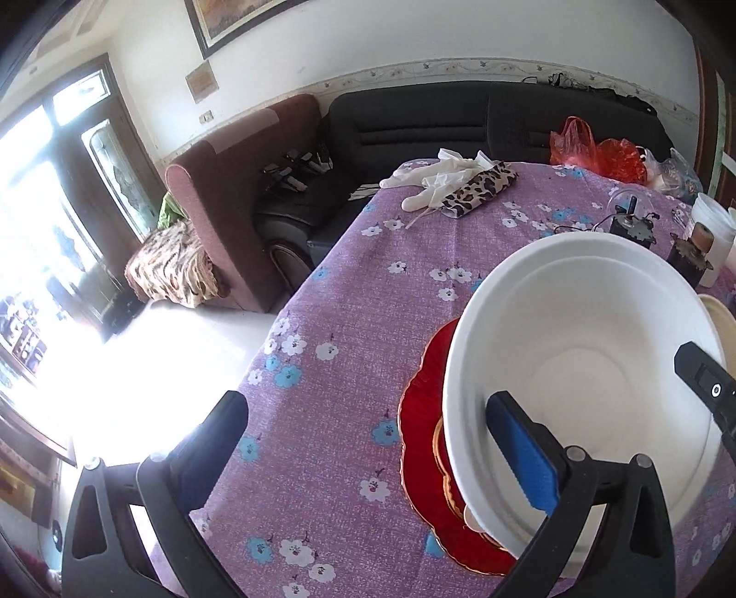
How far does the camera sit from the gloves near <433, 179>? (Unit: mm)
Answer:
401 mm from the camera.
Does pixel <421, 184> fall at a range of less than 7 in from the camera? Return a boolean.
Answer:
False
